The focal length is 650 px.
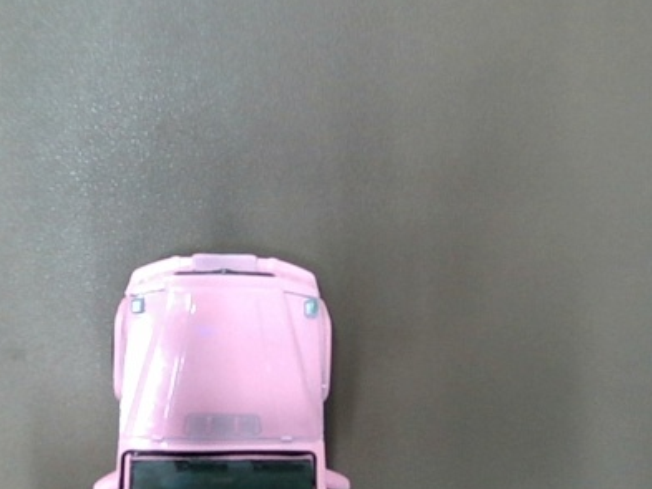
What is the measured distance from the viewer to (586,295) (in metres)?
0.180

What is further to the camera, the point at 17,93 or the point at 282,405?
the point at 17,93

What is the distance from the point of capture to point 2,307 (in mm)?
160

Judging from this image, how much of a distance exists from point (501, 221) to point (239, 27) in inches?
3.36

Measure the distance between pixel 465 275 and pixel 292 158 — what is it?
5.6cm

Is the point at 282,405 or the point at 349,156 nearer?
the point at 282,405

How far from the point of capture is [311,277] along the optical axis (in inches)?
5.93

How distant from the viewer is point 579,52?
178mm

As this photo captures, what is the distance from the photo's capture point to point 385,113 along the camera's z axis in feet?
0.564

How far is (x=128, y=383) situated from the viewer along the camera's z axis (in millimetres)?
134

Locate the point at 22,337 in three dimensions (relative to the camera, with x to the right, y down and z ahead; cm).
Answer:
(-8.0, 2.4, 16.1)

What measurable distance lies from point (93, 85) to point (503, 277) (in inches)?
4.67

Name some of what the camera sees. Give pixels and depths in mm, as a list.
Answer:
- jeep [221, 372]: 134 mm

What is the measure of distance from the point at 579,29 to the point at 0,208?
0.158 m

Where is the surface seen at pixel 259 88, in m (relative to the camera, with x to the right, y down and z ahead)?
(-0.017, -0.040, 0.167)

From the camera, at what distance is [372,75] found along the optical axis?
17.1cm

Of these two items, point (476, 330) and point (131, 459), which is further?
point (476, 330)

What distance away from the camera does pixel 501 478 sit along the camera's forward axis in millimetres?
178
